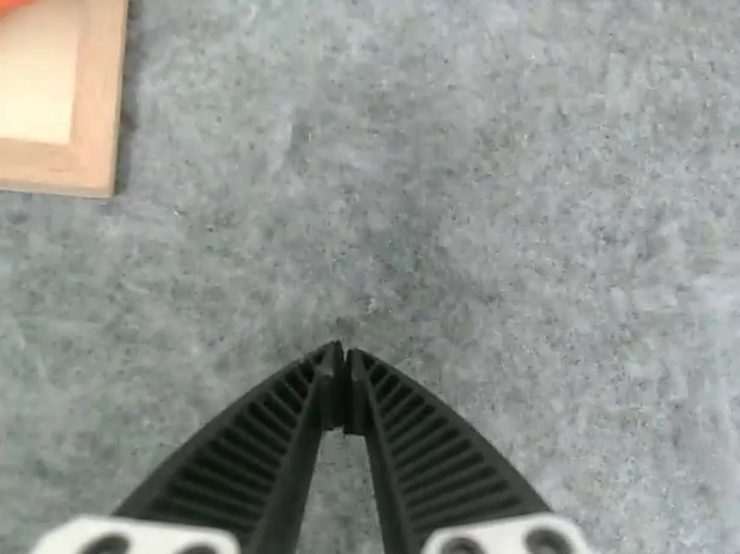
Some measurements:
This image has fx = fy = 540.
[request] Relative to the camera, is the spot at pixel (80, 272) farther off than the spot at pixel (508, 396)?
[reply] no
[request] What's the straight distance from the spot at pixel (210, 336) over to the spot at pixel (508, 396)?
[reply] 3.5 inches
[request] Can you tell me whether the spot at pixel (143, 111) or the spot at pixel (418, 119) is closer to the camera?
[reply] the spot at pixel (143, 111)
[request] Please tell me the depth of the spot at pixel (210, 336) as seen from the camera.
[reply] 5.5 inches
